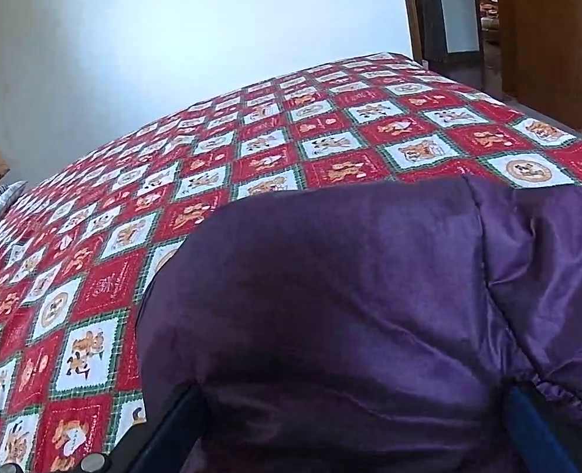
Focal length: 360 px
point (x=497, y=279) depth from viewpoint	8.9 centimetres
measured distance point (x=303, y=85) to point (x=506, y=362)	89.4 centimetres
point (x=90, y=309) depth	34.1 centimetres
point (x=115, y=366) depth from viewpoint	27.1 centimetres
point (x=237, y=84) z distance from camera	189.1 centimetres
point (x=506, y=362) camera depth	8.2 centimetres
